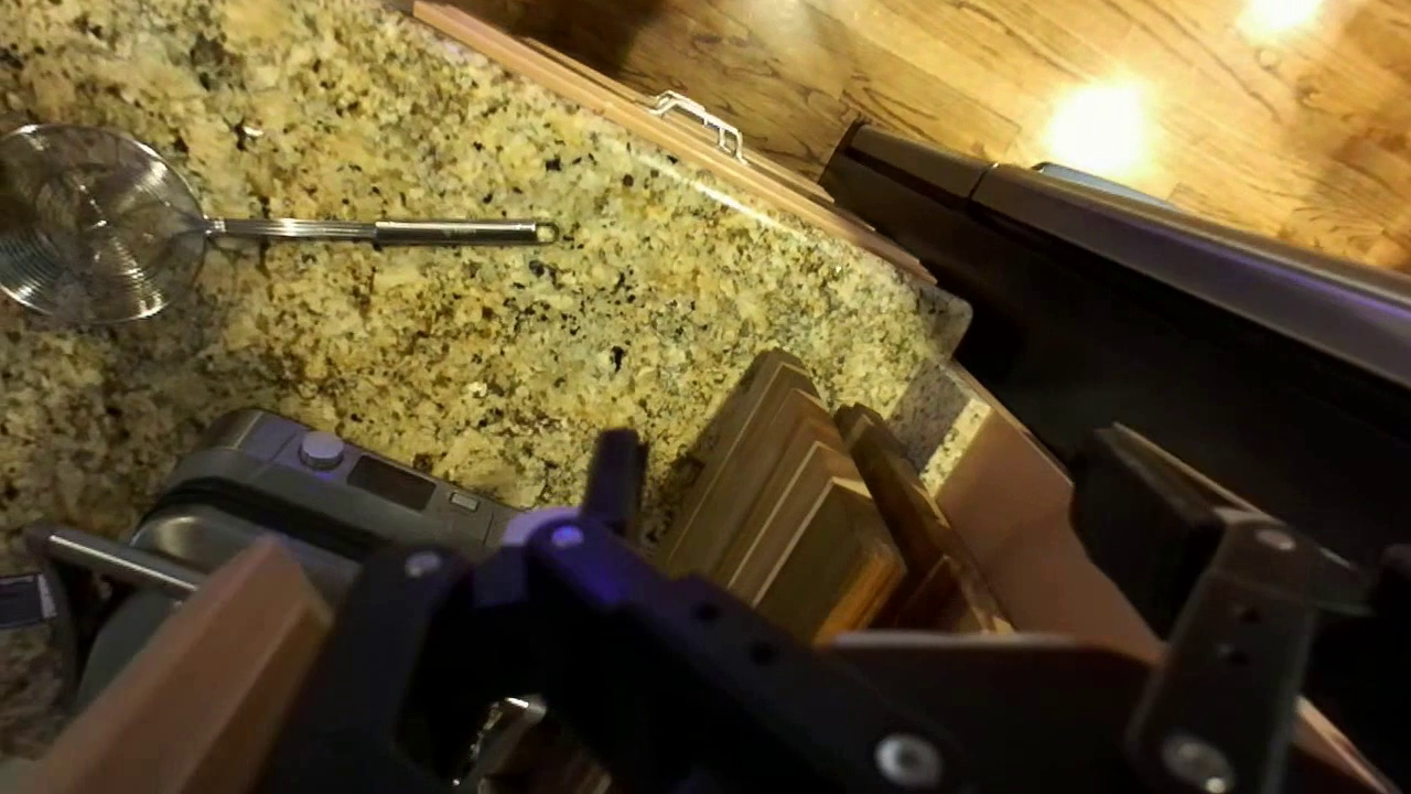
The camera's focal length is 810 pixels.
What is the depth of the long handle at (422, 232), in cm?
60.4
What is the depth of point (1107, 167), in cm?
159.2
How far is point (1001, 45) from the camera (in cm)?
149.6
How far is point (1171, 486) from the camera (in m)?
0.134
